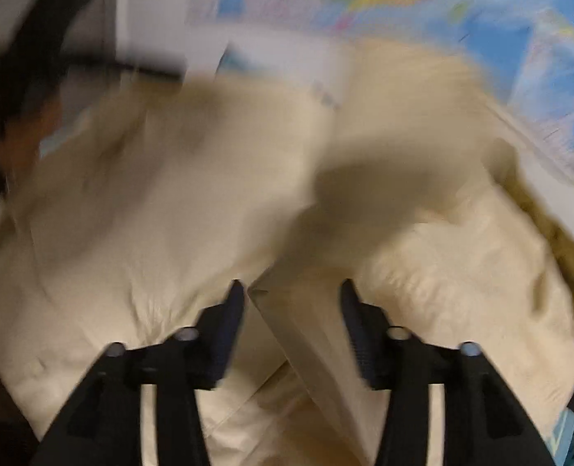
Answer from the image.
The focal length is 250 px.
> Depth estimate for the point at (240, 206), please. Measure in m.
Approximately 0.195 m
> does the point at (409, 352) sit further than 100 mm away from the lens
No
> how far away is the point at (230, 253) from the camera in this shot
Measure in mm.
Approximately 171 mm
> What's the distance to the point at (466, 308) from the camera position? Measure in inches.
Approximately 6.3 in
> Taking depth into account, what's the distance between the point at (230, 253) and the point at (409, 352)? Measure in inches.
Approximately 5.2 in
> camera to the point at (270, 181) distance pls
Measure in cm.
Approximately 21.6 cm
